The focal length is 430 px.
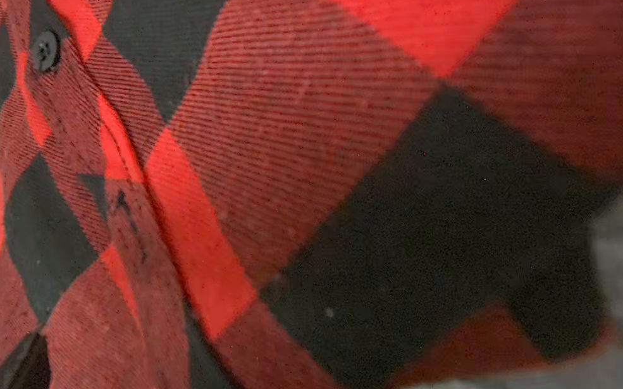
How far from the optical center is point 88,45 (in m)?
0.104

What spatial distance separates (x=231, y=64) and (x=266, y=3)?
0.038 ft

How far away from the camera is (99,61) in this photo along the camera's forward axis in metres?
0.101

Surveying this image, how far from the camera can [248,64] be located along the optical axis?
0.070m

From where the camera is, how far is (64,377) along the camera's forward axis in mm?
114

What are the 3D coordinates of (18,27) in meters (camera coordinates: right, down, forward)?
(-0.107, -0.056, 0.129)

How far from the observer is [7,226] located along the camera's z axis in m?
0.142

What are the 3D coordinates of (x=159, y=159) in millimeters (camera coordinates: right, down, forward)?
(-32, -7, 87)

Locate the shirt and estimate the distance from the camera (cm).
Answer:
(327, 5), 6.2 cm

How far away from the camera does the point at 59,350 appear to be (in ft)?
0.379

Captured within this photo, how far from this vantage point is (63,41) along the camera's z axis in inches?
4.30

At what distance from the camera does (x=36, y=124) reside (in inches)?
4.79

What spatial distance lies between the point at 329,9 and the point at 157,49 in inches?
1.66

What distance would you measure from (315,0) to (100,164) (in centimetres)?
6.8
